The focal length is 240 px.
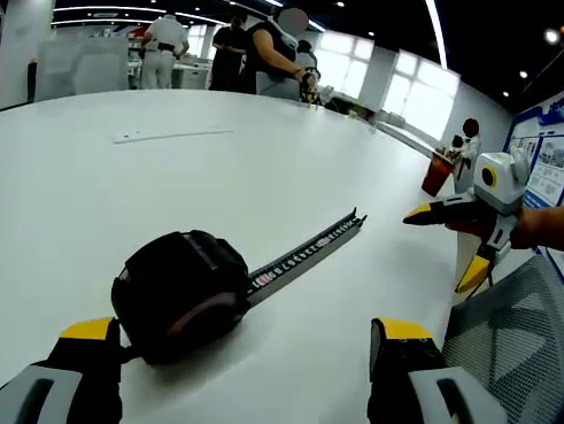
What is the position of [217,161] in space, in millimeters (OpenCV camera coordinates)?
(-116, -92, 422)

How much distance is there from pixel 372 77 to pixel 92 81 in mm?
5695

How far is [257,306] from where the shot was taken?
0.205 metres

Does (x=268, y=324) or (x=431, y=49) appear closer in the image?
(x=268, y=324)

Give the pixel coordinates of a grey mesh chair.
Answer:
(519, 328)

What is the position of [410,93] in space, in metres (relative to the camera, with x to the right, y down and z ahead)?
(2.983, -2.626, 4.454)

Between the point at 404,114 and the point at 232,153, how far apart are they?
5.546 metres

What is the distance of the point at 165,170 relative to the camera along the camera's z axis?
0.344 m

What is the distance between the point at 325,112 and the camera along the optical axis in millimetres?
1606

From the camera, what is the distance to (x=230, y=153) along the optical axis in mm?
470

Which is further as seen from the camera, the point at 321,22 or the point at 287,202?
the point at 321,22

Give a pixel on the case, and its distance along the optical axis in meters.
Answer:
(182,293), 0.102 meters

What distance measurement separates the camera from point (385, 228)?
0.404m

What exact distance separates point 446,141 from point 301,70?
4555 mm

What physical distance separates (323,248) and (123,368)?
236mm

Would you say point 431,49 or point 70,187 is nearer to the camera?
point 70,187

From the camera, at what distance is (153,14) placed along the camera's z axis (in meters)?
3.935

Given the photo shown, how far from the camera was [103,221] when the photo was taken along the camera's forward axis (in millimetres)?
218

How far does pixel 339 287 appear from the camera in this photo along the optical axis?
25.3 centimetres
